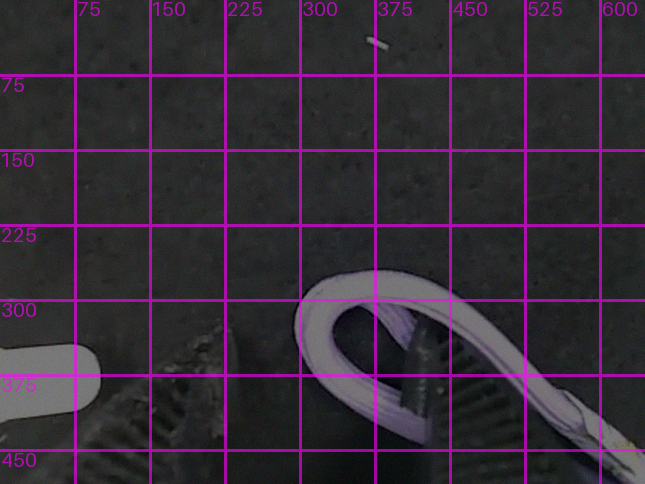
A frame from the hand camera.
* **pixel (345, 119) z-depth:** 0.133 m.
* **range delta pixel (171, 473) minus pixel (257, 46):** -0.031 m.
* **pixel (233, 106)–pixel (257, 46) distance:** 0.012 m.
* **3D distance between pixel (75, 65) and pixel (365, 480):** 0.108 m.
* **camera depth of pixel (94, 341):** 0.132 m.
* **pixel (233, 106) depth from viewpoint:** 0.129 m.
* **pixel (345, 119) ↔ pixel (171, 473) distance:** 0.076 m.
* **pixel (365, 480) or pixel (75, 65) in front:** Pixel (75, 65).
